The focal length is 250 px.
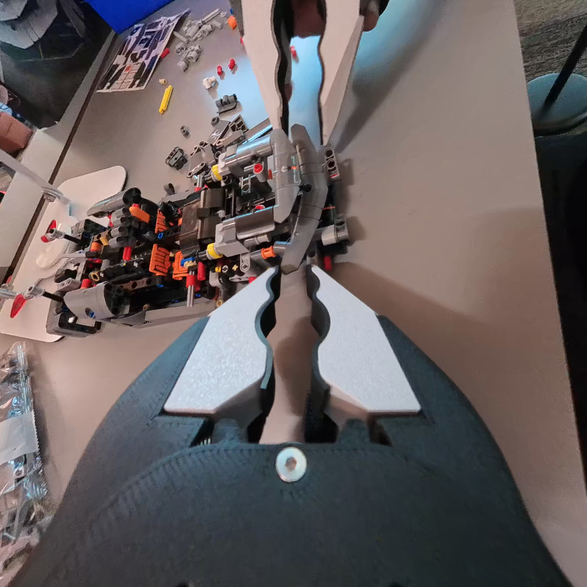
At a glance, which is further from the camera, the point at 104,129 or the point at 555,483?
the point at 104,129

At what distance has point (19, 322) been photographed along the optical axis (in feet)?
0.979

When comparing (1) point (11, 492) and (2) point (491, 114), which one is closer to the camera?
(2) point (491, 114)

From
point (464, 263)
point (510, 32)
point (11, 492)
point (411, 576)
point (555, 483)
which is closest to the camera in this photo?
point (411, 576)

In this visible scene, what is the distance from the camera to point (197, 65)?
1.058ft

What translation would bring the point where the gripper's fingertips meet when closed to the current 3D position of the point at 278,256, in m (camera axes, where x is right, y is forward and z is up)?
(-0.010, 0.010, 0.009)

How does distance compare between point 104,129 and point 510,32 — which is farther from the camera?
point 104,129

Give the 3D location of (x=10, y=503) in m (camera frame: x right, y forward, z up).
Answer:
(-0.221, 0.193, -0.164)

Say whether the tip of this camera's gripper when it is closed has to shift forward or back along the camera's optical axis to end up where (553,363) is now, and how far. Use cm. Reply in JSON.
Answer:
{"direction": "back", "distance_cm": 3.9}

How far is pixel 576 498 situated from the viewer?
0.099 m

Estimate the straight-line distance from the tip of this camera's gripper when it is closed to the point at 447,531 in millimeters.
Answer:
126

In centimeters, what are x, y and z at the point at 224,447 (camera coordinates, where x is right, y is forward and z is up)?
(-1.4, 5.2, -3.2)

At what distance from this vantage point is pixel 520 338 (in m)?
0.120

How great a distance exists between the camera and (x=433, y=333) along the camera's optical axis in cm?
13.5

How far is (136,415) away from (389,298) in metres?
0.133

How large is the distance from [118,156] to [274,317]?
0.376m

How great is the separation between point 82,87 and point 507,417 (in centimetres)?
76.4

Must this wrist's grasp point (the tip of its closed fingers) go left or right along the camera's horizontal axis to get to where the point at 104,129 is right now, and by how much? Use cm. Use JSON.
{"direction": "left", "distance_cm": 28.9}

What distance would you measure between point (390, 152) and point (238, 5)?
0.128m

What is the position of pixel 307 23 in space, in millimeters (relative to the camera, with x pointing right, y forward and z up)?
(10, 179, 196)

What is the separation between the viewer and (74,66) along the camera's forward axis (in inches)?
18.40

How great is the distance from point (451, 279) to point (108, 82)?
0.612 m

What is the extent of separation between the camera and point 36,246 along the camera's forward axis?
1.107 ft

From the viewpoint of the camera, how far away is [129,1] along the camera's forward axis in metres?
0.425

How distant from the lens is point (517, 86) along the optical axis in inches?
6.11

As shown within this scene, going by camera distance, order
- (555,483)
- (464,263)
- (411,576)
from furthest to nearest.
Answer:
(464,263) > (555,483) > (411,576)

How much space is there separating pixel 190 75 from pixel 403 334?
42.0cm
